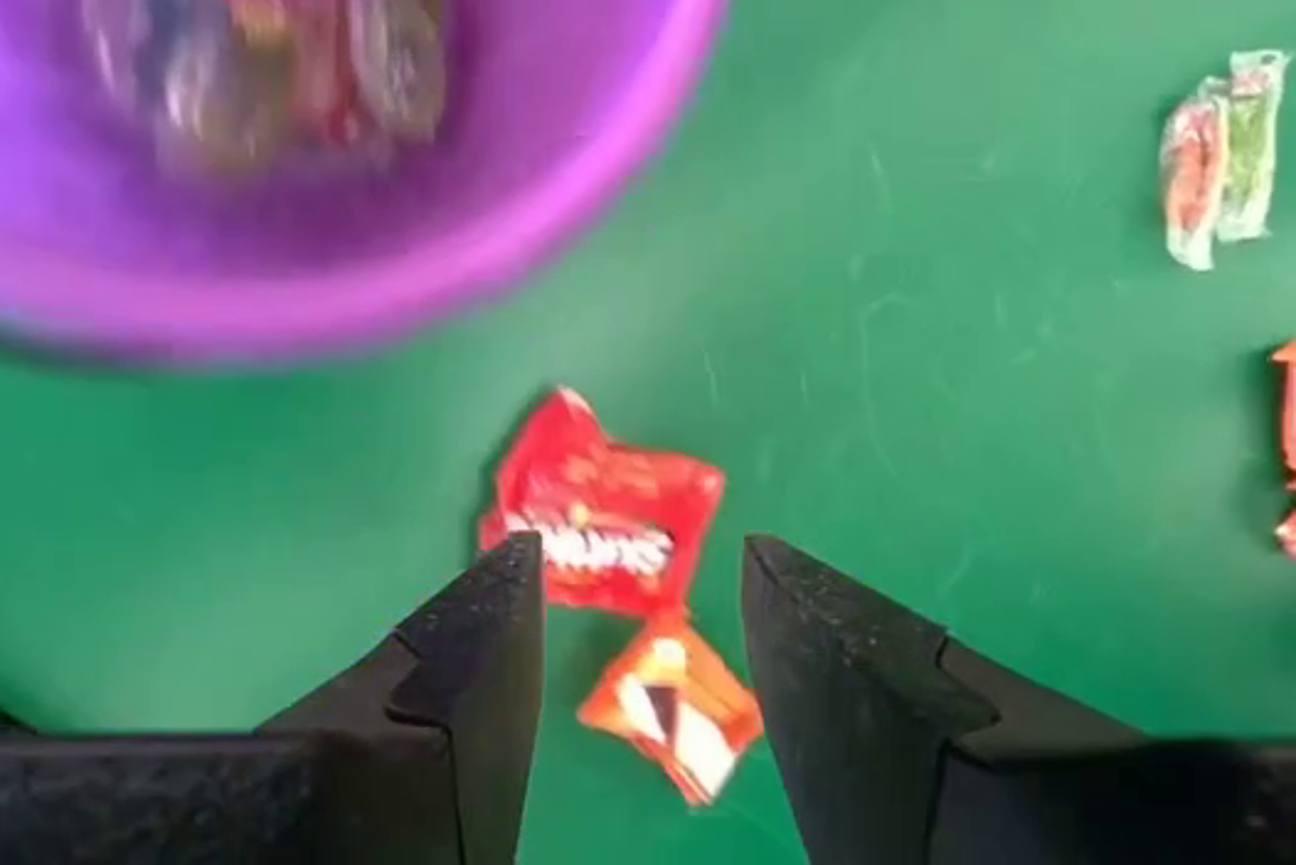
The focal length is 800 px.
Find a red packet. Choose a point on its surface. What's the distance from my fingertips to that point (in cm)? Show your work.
Where the fingertips would meet: at (647, 568), depth ≈ 11.0 cm
Red packet: at (619, 503), depth ≈ 26.8 cm
Ahead = object depth - fingertip depth = 26.8 - 11.0 = 15.8 cm
Right of the fingertips ≈ 0.5 cm
Down from the fingertips ≈ 0.6 cm
Straight-line distance = sqrt(ahead^2 + right^2 + down^2) = sqrt(15.8^2 + 0.5^2 + 0.6^2) = 15.8 cm
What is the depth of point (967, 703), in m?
0.06
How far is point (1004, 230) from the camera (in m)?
0.32
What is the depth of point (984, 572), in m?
0.34
